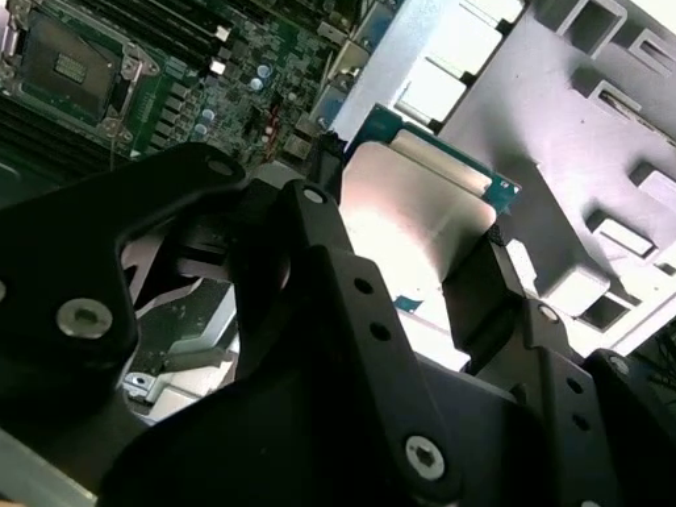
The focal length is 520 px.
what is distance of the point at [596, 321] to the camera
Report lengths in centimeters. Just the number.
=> 42.6
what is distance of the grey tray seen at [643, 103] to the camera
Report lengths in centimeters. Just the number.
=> 34.9
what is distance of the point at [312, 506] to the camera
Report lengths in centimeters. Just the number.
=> 6.1
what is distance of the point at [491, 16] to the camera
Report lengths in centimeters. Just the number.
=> 33.0
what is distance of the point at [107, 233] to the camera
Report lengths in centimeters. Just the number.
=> 8.2
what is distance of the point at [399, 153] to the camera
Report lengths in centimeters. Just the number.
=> 14.3
